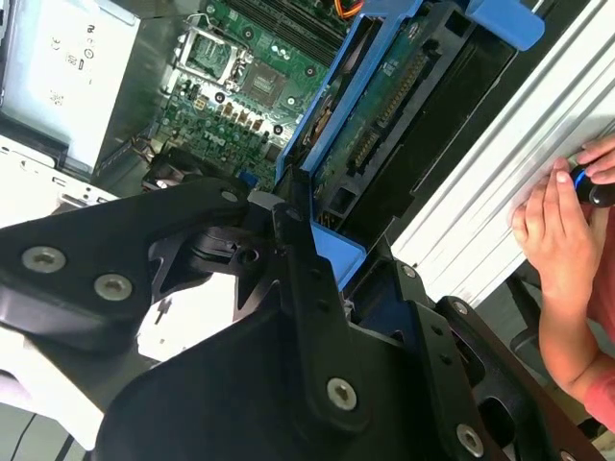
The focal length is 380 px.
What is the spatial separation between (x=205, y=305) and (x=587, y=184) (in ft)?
1.828

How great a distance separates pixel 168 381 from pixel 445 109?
103mm

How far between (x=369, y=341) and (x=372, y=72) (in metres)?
0.095

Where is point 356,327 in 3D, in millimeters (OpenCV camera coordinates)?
(12, 25, 93)

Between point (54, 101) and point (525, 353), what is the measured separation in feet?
2.790

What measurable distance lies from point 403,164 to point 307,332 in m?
0.072

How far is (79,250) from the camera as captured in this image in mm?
72

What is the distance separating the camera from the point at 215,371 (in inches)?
2.67

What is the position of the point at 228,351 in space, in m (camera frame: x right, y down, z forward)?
(-0.015, 0.024, 0.073)

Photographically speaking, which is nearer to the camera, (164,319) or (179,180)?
(179,180)

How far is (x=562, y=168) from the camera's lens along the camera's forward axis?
1.560 feet

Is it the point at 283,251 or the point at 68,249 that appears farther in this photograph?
the point at 283,251

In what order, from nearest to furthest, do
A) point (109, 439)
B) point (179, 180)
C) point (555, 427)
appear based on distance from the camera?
point (109, 439), point (555, 427), point (179, 180)

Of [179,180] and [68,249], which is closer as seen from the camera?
[68,249]

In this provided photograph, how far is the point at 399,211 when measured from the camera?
0.429ft

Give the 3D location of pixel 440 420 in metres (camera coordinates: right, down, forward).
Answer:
(0.025, 0.036, 0.071)

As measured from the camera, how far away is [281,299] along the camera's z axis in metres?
0.088

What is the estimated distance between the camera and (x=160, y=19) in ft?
1.009

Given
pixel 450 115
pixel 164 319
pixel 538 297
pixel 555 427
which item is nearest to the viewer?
pixel 555 427

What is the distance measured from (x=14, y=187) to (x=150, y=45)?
0.168 metres

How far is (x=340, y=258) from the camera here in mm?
125

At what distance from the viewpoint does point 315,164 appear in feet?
0.516

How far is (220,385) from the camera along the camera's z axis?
66mm
